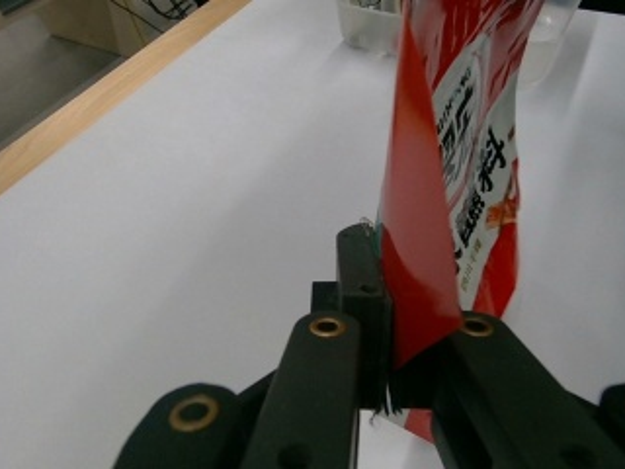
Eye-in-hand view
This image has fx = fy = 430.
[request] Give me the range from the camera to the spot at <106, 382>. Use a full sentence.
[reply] Seen from the camera, the spot at <106, 382> lies at a depth of 26.5 centimeters.
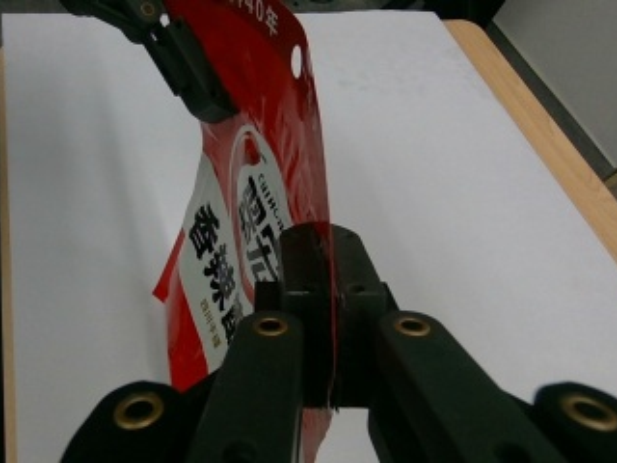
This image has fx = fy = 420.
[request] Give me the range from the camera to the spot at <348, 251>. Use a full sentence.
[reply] Seen from the camera, the spot at <348, 251> lies at a depth of 10.4 centimeters.
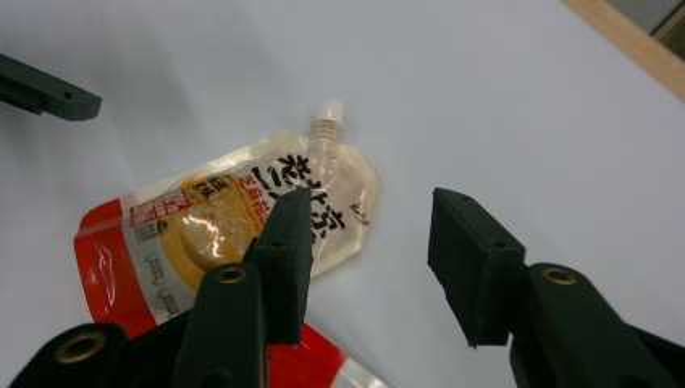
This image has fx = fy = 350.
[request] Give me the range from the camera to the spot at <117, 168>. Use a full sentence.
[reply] Seen from the camera, the spot at <117, 168> lies at a depth of 21.4 centimeters.
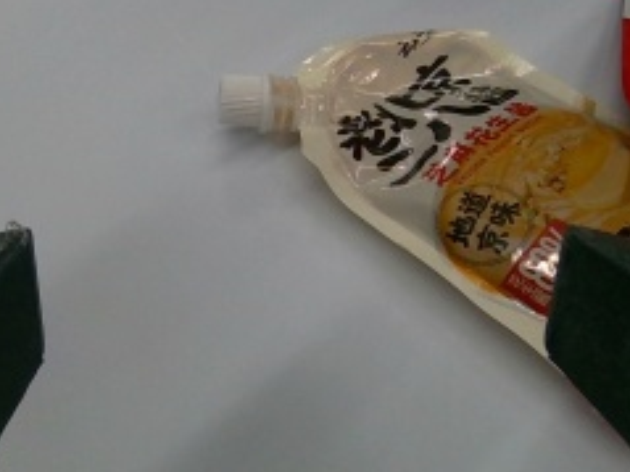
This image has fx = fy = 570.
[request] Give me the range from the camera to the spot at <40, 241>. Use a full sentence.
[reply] Seen from the camera, the spot at <40, 241> lies at a depth of 18.2 centimeters.
